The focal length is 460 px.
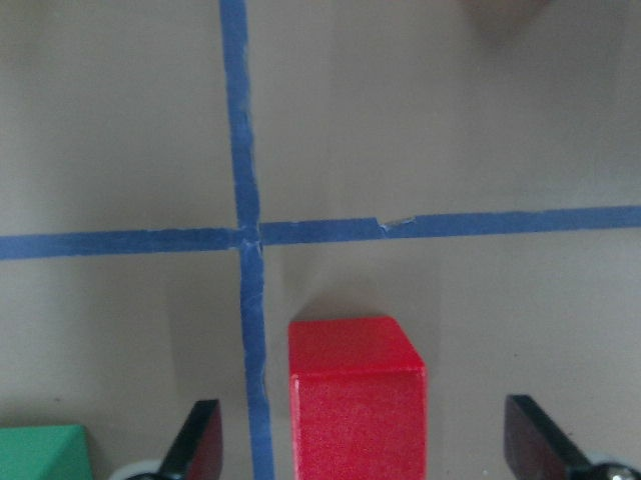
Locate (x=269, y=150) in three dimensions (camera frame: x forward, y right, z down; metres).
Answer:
(0.189, -0.022, -0.037)

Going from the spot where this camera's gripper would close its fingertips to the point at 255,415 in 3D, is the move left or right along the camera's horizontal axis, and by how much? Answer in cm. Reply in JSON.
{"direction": "left", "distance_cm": 4.3}

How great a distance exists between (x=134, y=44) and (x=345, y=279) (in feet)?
0.412

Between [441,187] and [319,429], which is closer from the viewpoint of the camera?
[319,429]

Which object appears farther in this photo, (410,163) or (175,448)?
(410,163)

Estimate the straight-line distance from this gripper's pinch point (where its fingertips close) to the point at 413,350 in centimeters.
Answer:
3.1

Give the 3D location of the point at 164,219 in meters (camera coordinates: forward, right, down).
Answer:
(0.191, -0.065, -0.009)

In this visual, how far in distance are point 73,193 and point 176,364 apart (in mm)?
84

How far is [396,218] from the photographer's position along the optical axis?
200mm

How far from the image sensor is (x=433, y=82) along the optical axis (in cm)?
18.8

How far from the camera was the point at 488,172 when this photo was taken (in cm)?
19.8

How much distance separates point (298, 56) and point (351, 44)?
0.021 metres

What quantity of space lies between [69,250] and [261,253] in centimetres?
7.9

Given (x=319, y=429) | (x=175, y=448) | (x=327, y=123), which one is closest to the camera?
(x=175, y=448)

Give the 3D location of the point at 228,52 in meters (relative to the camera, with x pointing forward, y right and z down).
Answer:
(0.180, -0.036, -0.073)

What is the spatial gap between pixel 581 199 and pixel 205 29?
0.567 ft

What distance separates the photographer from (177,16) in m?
0.175

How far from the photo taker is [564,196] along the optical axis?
0.204 meters

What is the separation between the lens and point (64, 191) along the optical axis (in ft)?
0.610

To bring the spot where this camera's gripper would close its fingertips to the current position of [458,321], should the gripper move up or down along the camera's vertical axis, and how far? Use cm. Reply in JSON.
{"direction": "up", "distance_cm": 2.1}

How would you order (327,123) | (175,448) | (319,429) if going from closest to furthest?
(175,448) → (319,429) → (327,123)

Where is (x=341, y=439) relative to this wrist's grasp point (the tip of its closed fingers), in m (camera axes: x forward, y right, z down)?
(0.009, -0.006, 0.015)

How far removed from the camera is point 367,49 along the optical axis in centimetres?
18.3

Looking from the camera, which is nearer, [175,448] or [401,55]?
[175,448]

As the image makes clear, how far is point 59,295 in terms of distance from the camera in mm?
195

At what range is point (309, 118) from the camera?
0.188m

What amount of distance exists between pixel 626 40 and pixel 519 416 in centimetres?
16.1
